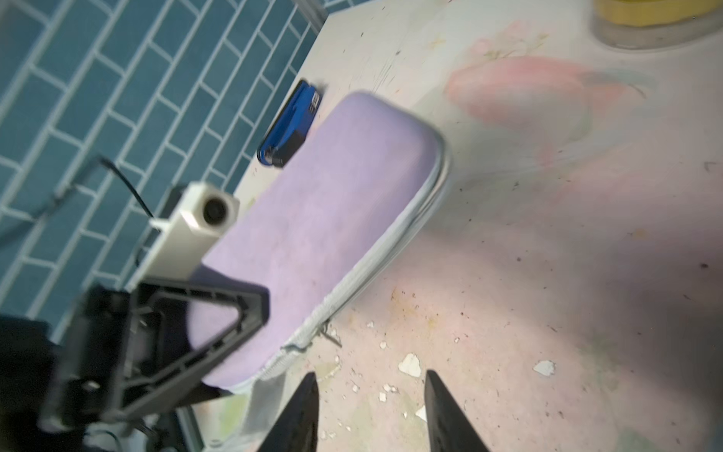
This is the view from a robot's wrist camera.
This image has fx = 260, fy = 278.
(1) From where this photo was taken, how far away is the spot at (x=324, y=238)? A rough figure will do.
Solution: 13 centimetres
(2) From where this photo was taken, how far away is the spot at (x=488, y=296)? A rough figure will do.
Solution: 21 centimetres
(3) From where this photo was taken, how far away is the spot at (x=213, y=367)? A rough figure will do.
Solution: 12 centimetres
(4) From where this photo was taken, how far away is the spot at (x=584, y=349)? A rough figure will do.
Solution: 17 centimetres
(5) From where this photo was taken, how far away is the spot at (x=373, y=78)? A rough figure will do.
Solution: 41 centimetres
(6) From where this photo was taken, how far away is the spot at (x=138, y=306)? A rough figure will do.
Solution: 13 centimetres
